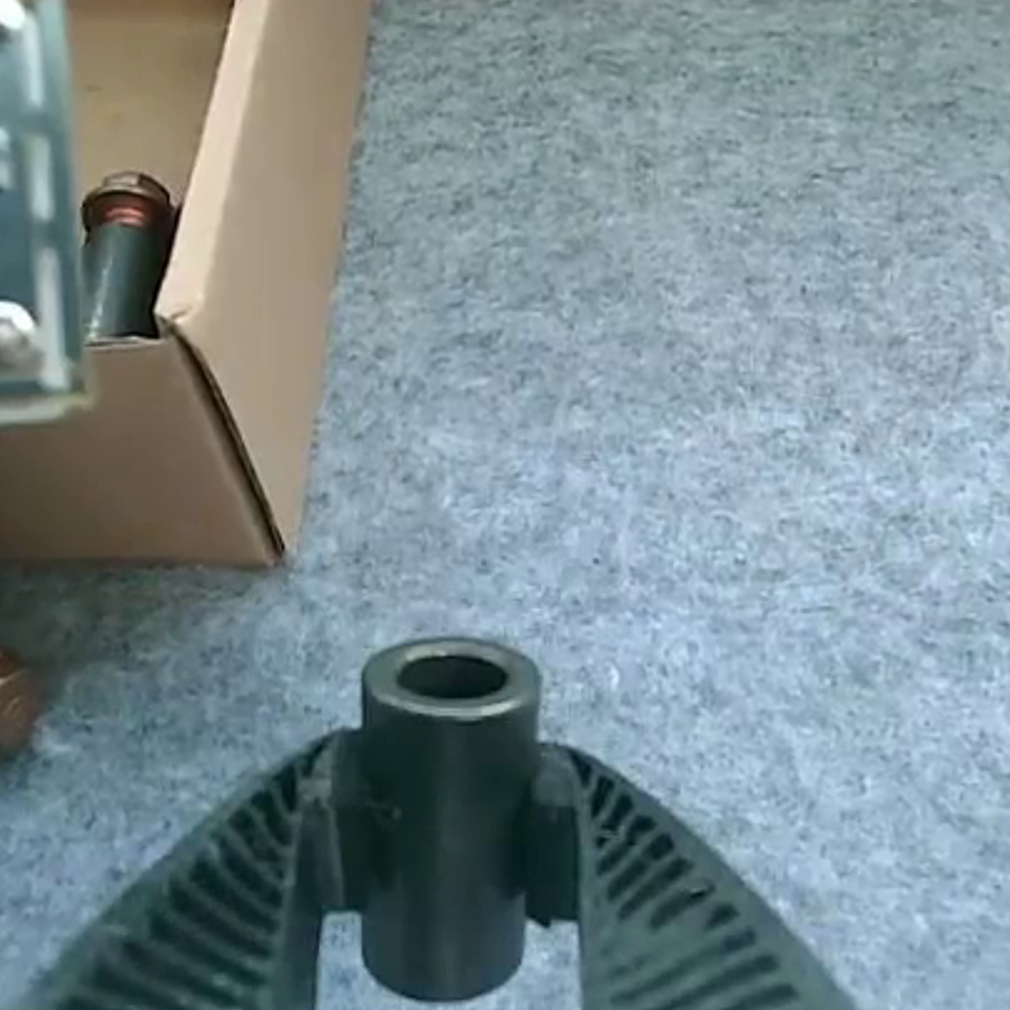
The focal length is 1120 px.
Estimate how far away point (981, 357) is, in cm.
22.9
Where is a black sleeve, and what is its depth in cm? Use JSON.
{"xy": [445, 844], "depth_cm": 11.9}
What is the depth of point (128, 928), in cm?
9.4
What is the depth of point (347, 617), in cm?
20.3
